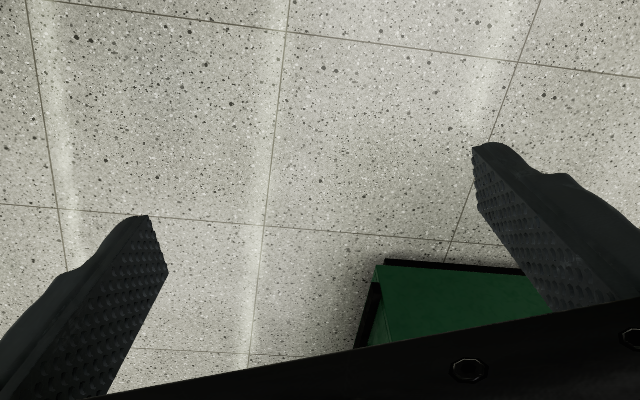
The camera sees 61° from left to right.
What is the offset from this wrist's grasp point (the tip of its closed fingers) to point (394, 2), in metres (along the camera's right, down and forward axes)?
(0.180, -0.475, 1.099)

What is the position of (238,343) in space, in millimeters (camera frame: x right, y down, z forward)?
(-295, 519, 1947)

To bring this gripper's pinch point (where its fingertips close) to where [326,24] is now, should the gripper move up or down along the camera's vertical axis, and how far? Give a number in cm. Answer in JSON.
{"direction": "up", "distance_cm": 43.0}

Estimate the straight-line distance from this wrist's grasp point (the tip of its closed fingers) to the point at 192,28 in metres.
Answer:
1.221

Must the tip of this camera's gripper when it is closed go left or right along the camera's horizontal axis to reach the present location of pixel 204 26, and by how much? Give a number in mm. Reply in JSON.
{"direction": "left", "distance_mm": 275}

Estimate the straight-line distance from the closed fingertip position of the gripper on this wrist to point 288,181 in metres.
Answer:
1.378

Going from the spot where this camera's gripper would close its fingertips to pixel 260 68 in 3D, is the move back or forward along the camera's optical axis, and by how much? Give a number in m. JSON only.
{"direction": "forward", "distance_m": 1.174}

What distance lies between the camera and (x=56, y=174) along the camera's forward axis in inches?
59.14

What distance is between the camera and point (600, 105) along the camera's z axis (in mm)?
1475

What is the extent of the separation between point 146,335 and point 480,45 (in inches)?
56.67

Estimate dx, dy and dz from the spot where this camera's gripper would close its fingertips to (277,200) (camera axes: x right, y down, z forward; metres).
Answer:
(-0.124, -0.003, 1.410)

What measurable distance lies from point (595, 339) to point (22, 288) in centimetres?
196.2

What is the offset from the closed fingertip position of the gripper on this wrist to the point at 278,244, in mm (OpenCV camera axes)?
(-128, 136, 1507)

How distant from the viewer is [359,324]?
179.9cm

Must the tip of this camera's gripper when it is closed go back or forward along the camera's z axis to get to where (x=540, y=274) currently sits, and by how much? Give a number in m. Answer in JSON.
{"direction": "back", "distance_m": 0.057}

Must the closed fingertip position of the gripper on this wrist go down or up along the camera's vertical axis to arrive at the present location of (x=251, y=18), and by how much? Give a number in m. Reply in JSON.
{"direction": "up", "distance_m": 0.438}

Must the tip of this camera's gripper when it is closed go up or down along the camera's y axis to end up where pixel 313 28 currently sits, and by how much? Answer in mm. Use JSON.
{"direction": "up", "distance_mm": 421}

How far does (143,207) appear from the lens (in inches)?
62.31

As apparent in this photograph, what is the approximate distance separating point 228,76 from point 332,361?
1357 millimetres

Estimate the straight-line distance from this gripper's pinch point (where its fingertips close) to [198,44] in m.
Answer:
1.229
